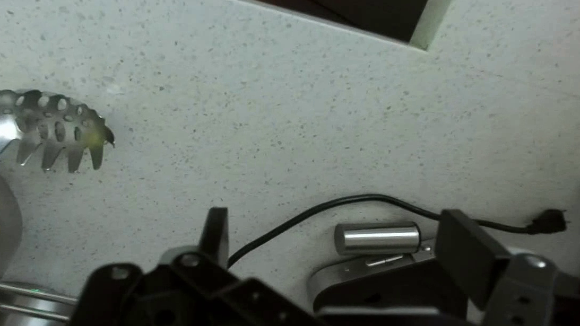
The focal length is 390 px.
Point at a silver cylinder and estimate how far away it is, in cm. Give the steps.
Pixel: (368, 238)
Edge pixels: (334, 240), (419, 237)
Size in pixels = √((419 − 334)² + (240 − 237)²) = 85 px
Actual size ≈ 8.7 cm
Distance = focal length × actual size ÷ size in pixels = 390 × 8.7 ÷ 85 = 39.9 cm
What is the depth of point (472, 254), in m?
0.134
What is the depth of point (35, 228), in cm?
36.1
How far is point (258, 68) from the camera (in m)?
0.309
